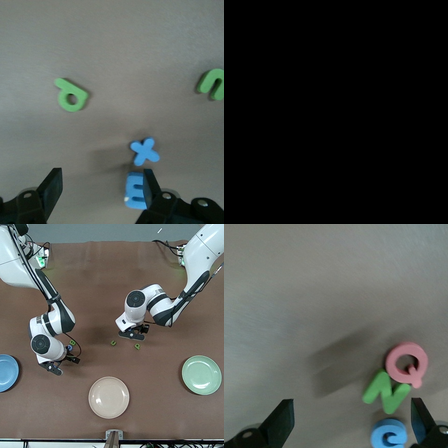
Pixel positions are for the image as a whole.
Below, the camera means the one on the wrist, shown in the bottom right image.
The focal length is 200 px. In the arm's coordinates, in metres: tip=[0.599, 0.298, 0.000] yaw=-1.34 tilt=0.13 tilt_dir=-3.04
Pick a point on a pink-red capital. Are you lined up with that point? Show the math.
Pink-red capital: pixel (406, 361)
Where the gripper would land: (353, 395)
Gap right in the image ≈ 0.045 m
Gap up in the image ≈ 0.030 m
Image right, in the arm's axes = (cos(yaw), sin(yaw)) = (cos(-1.34), sin(-1.34)) = (0.229, -0.973)
Image up, in the arm's axes = (-sin(yaw), cos(yaw)) = (0.973, 0.229)
Move = gap right · image right + gap up · image up = 0.045 · (0.229, -0.973) + 0.030 · (0.973, 0.229) = (0.039, -0.037) m
Target = tip + move = (0.599, 0.298) + (0.039, -0.037) = (0.638, 0.261) m
Length of the move = √(0.039² + (-0.037)²) = 0.054 m
Lined up (within 0.02 m)? 0.054 ≥ 0.02, so no
